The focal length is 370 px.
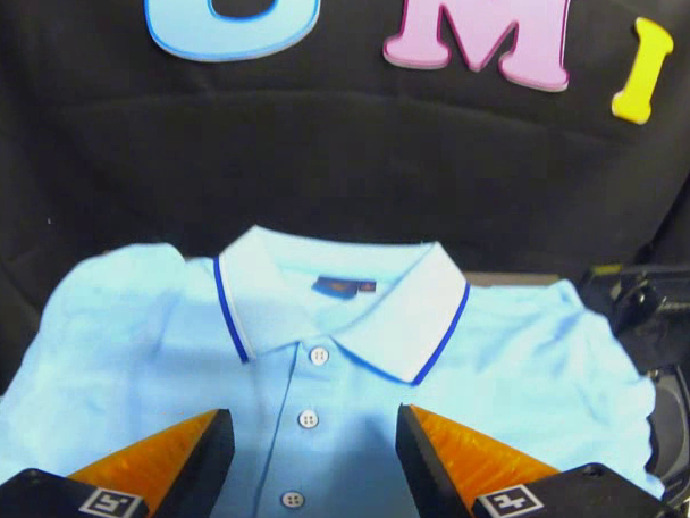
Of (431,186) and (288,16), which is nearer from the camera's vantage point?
(288,16)

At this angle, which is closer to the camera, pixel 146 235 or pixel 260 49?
pixel 260 49

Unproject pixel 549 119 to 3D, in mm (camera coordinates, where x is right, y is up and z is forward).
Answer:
(433, 325, 619)

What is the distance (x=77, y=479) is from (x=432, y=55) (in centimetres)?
71.4

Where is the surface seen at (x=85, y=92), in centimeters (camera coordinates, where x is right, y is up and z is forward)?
(-48.8, 36.2, 48.9)

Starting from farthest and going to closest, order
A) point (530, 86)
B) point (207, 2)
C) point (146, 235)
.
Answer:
point (146, 235) → point (530, 86) → point (207, 2)

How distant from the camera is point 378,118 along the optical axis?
614 millimetres

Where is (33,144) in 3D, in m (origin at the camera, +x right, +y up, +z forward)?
(-0.672, 0.281, 0.532)

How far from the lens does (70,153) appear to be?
573 millimetres

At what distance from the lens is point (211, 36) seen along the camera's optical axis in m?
0.471

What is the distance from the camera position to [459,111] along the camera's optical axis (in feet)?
2.004

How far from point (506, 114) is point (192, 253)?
2.490 ft

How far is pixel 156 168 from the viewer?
63.3cm

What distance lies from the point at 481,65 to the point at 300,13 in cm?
33.8

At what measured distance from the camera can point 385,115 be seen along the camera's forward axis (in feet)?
2.003

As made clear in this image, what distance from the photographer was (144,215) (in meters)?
0.703

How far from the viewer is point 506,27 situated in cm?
48.6

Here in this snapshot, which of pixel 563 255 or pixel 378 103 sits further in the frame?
pixel 563 255

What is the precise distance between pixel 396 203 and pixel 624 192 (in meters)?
0.653

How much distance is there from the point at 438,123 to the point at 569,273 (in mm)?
660

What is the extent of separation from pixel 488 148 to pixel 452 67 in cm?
20.2

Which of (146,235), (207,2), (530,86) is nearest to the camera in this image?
(207,2)

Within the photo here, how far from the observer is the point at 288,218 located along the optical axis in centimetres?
74.4
